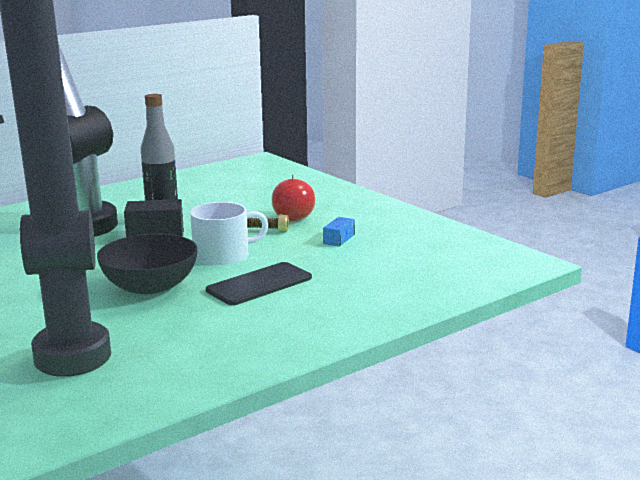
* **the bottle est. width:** 0.2 feet
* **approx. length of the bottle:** 0.6 feet
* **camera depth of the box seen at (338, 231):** 5.0 feet
